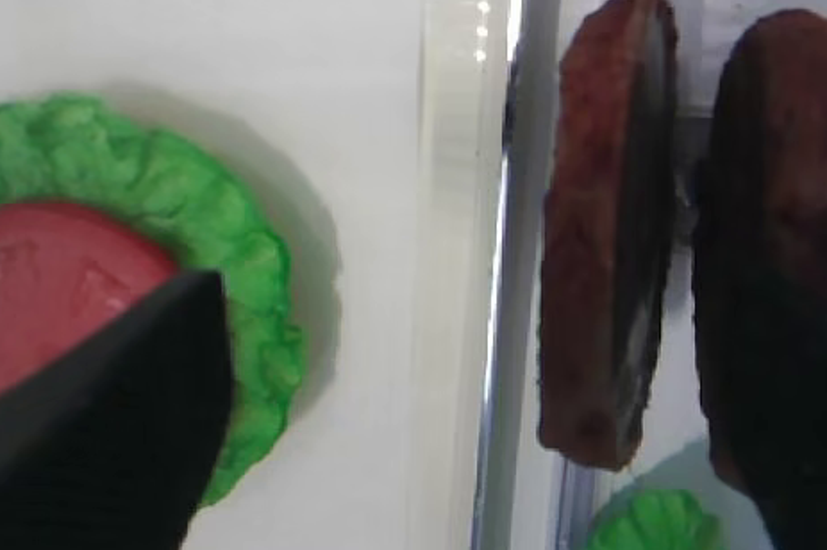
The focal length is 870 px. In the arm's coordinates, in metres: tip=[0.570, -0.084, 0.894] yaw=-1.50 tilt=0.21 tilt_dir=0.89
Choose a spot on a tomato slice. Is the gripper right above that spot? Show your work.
Tomato slice: at (31, 277)
Going straight down, the gripper lands at: (535, 150)
Offset right in the image ≈ -0.119 m
Offset up in the image ≈ -0.029 m
Image right, in the arm's axes = (cos(yaw), sin(yaw)) = (cos(-1.50), sin(-1.50)) = (0.071, -0.997)
Image up, in the arm's axes = (-sin(yaw), cos(yaw)) = (0.997, 0.071)
Move = offset right × image right + offset up × image up = -0.119 × (0.071, -0.997) + (-0.029) × (0.997, 0.071) = (-0.037, 0.117) m
New position = tip + move = (0.570, -0.084) + (-0.037, 0.117) = (0.533, 0.033) m
Length of the move = √((-0.037)² + 0.117²) = 0.123 m
Lined up (within 0.02 m)? 0.123 ≥ 0.02, so no
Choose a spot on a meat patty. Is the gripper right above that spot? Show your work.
Meat patty: at (609, 206)
Going straight down, the gripper lands at: (535, 150)
Offset right in the image ≈ 0.018 m
Offset up in the image ≈ 0.013 m (as if seen from straight overhead; perspective puts the point's pixel below the landing spot)
Image right, in the arm's axes = (cos(yaw), sin(yaw)) = (cos(-1.50), sin(-1.50)) = (0.071, -0.997)
Image up, in the arm's axes = (-sin(yaw), cos(yaw)) = (0.997, 0.071)
Move = offset right × image right + offset up × image up = 0.018 × (0.071, -0.997) + 0.013 × (0.997, 0.071) = (0.014, -0.017) m
New position = tip + move = (0.570, -0.084) + (0.014, -0.017) = (0.584, -0.101) m
Length of the move = √(0.014² + (-0.017)²) = 0.022 m
Lined up (within 0.02 m)? 0.022 ≥ 0.02, so no
